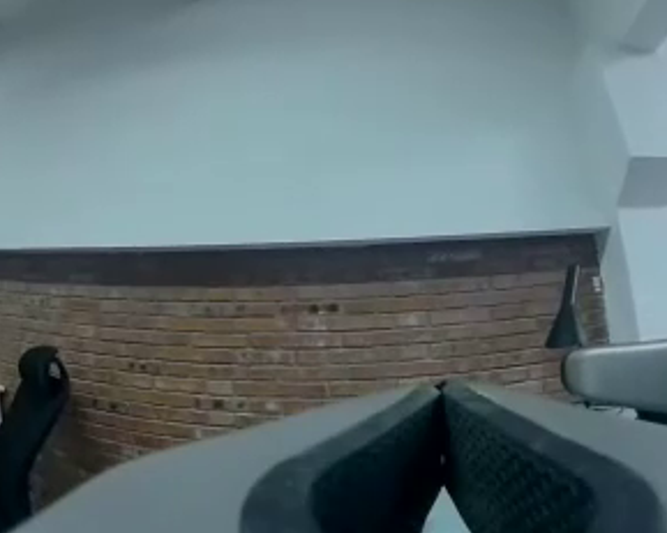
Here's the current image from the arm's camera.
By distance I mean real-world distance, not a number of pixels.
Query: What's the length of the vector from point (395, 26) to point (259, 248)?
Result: Just about 1.10 m.
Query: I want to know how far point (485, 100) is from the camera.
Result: 1.17 m, roughly.
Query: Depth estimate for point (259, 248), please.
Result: That's 1.30 m.
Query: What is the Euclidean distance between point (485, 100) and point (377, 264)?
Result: It's about 0.78 m.
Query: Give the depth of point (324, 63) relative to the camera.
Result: Maybe 1.33 m.
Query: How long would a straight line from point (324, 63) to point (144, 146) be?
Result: My estimate is 0.84 m.
